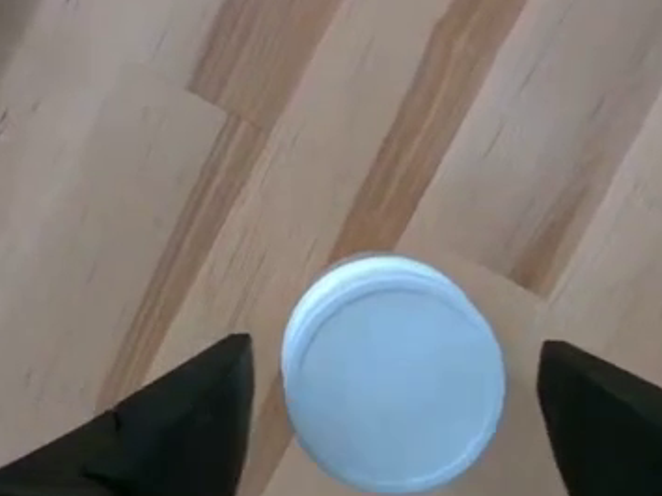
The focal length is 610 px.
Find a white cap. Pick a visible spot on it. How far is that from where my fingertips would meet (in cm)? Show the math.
Where the fingertips would meet: at (407, 372), depth ≈ 11.0 cm
White cap: at (390, 353), depth ≈ 9.5 cm
Forward = object depth − fingertip depth = 9.5 − 11.0 = -1.5 cm
Right of the fingertips ≈ -0.4 cm
Down from the fingertips ≈ -0.5 cm
Distance = √(forward² + right² + down²) = √((-1.5)² + (-0.4)² + (-0.5)²) = 1.6 cm
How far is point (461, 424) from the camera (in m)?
0.095
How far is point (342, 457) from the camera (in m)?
0.095
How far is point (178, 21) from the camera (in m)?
0.161
